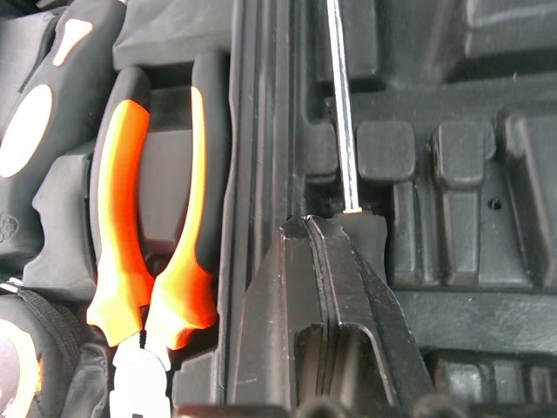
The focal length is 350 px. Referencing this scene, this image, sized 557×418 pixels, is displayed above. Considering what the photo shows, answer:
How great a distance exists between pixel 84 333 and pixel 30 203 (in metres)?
0.053

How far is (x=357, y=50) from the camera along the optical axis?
0.118m

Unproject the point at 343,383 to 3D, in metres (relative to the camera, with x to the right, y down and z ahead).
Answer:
(0.012, 0.031, 0.062)

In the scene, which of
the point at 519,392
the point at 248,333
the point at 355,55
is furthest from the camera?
the point at 355,55

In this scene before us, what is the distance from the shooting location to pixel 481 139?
0.095 m

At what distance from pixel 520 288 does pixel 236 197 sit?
0.279 feet

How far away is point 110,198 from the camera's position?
11.8cm

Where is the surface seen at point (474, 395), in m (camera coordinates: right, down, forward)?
(0.053, 0.050, 0.092)

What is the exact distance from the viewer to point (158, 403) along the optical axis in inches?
4.03

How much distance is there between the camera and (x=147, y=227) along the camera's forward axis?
4.75 inches

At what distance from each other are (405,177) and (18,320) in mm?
136

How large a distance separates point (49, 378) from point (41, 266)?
0.124ft

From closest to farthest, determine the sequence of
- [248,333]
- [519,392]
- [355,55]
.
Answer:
[248,333]
[519,392]
[355,55]

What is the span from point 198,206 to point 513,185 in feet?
0.305

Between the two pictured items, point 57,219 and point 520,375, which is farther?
point 57,219

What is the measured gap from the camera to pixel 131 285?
11.2 centimetres

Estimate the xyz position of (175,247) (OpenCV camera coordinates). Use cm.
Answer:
(-3.5, 1.3, 11.7)

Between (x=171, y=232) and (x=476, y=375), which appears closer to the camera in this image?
(x=476, y=375)

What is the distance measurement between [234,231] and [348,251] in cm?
3.9

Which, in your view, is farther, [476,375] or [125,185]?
[125,185]

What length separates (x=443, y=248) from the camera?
0.097 metres

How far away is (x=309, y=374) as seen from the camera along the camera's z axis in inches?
2.41

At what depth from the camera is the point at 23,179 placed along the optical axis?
12.8 centimetres
